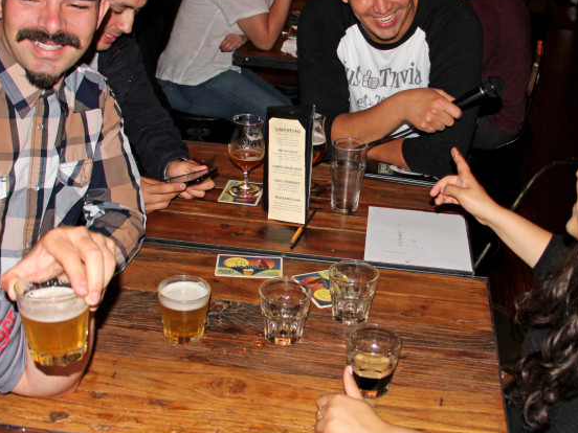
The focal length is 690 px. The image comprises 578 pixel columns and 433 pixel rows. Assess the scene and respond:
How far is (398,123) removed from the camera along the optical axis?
242cm

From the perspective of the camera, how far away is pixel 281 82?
4.79 m

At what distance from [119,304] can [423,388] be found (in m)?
0.71

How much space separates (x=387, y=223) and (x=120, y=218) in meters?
0.73

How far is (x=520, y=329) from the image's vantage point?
225 cm

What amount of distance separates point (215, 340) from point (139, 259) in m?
0.39

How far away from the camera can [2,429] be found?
1263mm

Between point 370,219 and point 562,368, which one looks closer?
point 562,368

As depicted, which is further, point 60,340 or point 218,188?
point 218,188

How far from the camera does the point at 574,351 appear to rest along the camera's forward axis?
1262mm

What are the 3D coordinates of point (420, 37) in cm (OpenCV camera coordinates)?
(51, -70, 264)

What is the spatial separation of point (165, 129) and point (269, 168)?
747mm

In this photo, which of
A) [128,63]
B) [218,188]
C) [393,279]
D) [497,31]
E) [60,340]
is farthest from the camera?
[497,31]

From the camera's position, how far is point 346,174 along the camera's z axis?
6.53ft

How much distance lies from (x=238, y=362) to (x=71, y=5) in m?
1.04

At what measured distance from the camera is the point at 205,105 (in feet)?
13.0

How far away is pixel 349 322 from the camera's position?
1.55 metres

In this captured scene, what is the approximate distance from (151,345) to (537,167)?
3.99 meters

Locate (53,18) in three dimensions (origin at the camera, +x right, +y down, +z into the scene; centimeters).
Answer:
(-59, -50, 181)

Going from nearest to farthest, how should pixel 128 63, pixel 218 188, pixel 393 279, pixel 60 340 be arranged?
pixel 60 340
pixel 393 279
pixel 218 188
pixel 128 63

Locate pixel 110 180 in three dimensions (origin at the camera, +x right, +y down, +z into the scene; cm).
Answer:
(-48, -10, 196)

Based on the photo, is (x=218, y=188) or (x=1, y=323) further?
(x=218, y=188)

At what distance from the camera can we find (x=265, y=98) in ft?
12.9
